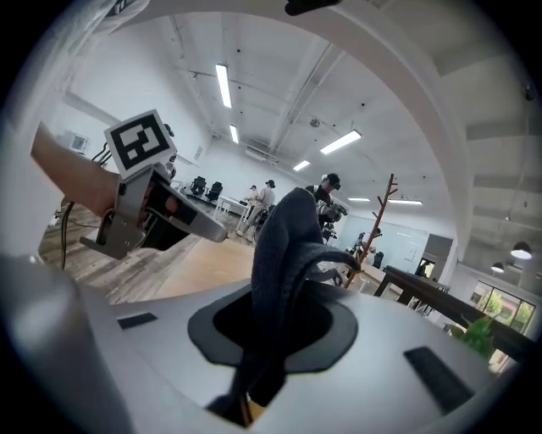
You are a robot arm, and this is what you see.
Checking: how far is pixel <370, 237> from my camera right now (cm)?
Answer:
86.3 cm.
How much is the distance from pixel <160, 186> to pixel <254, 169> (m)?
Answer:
5.664 m.
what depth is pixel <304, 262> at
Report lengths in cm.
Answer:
7.4 cm.
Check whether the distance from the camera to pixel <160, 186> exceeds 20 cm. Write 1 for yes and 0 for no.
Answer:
0
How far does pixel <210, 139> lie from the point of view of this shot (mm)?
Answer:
4821 mm.
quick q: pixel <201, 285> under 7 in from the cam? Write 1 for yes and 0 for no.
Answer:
0
